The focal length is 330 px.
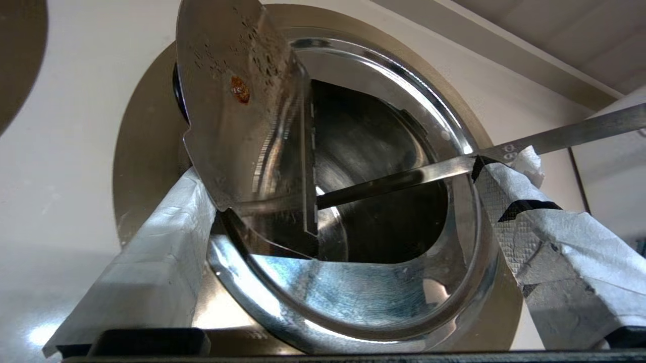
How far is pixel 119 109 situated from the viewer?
16.6 centimetres

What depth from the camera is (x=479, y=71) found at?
0.346 meters

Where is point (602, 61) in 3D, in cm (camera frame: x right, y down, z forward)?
(32.4, -14.0, 37.8)

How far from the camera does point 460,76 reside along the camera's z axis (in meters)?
0.327

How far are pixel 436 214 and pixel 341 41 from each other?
0.149 meters

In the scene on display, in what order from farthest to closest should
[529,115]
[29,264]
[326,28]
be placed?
1. [529,115]
2. [326,28]
3. [29,264]

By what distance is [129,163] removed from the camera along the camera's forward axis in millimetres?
155

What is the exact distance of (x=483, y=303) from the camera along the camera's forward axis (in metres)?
0.213

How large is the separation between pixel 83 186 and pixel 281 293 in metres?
0.104

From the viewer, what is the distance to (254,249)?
0.530 ft

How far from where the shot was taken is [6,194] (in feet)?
0.432

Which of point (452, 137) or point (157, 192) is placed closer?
point (157, 192)

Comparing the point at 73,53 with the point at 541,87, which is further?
the point at 541,87

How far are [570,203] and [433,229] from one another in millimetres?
187

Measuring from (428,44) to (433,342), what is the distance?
26.9 cm

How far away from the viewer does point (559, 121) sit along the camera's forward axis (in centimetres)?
37.2

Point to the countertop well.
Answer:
[151, 150]

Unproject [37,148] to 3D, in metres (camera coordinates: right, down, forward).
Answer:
(-0.127, -0.014, 0.142)
